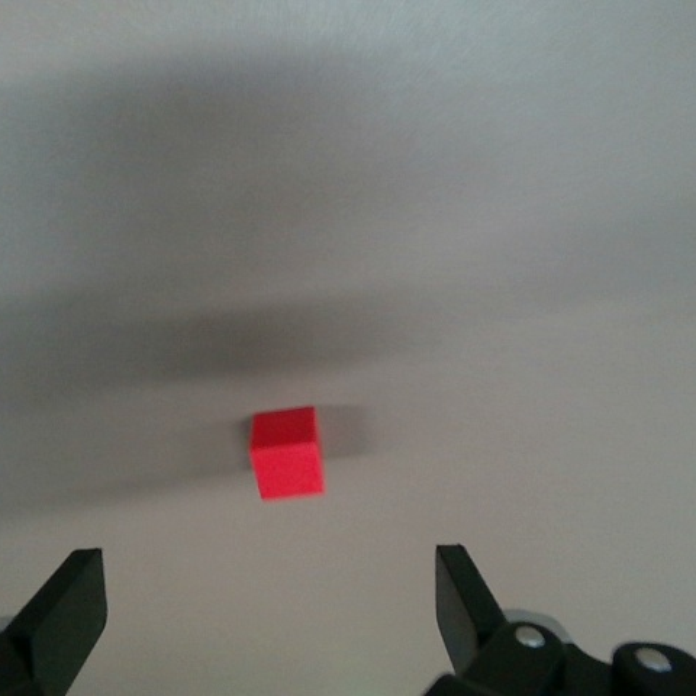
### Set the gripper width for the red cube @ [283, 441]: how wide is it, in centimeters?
Roughly 3.6cm.

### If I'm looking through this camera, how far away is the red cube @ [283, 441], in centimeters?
I'd estimate 29.9cm.

